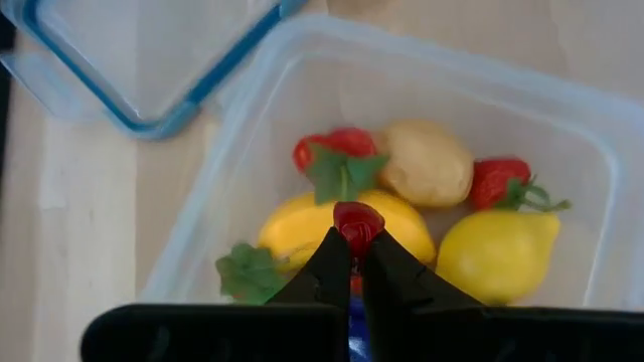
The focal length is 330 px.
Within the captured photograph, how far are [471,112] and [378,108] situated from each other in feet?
0.183

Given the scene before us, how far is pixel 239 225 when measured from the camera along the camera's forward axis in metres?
0.196

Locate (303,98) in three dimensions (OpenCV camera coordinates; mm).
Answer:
(-14, -56, 210)

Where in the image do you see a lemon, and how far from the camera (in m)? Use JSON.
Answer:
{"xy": [500, 254], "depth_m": 0.138}

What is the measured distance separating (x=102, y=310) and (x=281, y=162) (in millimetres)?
139

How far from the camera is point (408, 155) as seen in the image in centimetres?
15.6

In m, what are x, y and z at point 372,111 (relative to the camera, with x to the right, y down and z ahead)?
(0.030, -0.046, 0.203)

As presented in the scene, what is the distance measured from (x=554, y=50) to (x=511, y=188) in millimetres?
110

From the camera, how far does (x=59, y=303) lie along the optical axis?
0.644 ft

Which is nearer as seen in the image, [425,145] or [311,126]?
[425,145]

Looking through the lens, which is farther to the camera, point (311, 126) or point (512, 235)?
point (311, 126)

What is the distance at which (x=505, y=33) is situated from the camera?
0.674 ft

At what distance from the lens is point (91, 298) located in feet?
0.641

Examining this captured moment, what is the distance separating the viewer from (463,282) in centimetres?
14.5

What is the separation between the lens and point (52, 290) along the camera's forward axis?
19.8 cm

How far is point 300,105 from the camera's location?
209 millimetres

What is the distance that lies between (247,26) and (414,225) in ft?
0.565
